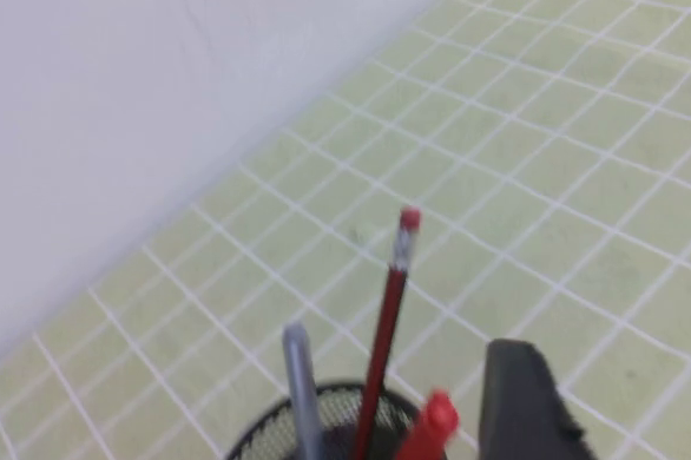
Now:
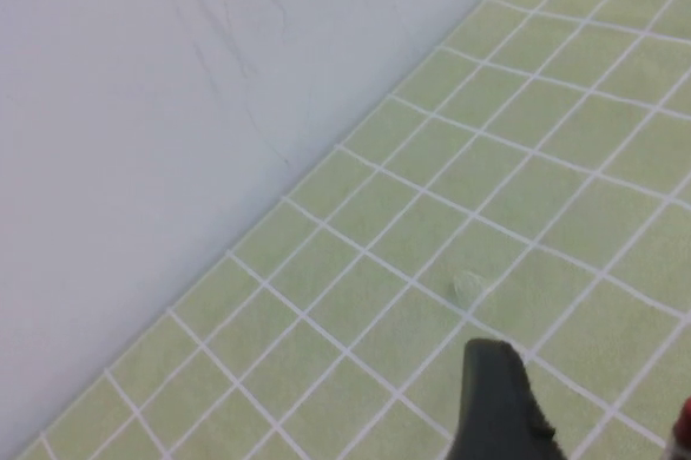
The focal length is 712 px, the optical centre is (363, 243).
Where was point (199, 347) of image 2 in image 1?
[163, 271]
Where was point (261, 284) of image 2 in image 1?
[215, 227]
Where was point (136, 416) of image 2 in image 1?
[111, 320]
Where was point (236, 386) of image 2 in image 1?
[190, 298]
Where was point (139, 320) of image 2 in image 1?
[116, 251]
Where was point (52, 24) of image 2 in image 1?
[74, 16]
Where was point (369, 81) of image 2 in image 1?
[312, 81]
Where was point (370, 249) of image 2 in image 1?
[300, 205]
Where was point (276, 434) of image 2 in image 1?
[219, 330]
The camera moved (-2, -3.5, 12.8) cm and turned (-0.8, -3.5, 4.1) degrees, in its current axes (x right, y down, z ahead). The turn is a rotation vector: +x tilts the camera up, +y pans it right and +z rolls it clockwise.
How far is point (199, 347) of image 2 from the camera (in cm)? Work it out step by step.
Match in image 1: (163, 271)
Lens distortion: small
With the camera's turn undone = (163, 271) rotated by (0.8, 3.5, -4.1) degrees = (211, 273)
Shift in y = 273 − 347 = -74 px
Pixels from centre = 273 − 243 = 30 px
Depth = (focal length × move down − pixels from centre × move ahead) ÷ shift = (712 × (-3.5) − 30 × 12.8) ÷ (-74) = (-2492 − 384) ÷ (-74) = -2876 ÷ (-74) = 38.9 cm
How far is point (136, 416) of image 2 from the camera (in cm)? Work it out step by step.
Match in image 1: (111, 320)
Lens distortion: small
With the camera's turn undone = (111, 320) rotated by (0.8, 3.5, -4.1) degrees = (165, 324)
Shift in y = 324 − 416 = -92 px
Pixels from centre = 324 − 243 = 81 px
Depth = (focal length × move down − pixels from centre × move ahead) ÷ shift = (712 × (-3.5) − 81 × 12.8) ÷ (-92) = (-2492 − 1036.8) ÷ (-92) = -3528.8 ÷ (-92) = 38.4 cm
